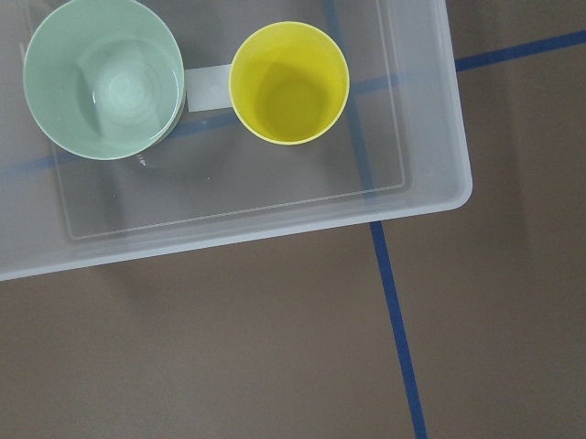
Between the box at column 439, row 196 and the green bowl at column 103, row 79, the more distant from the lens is the green bowl.
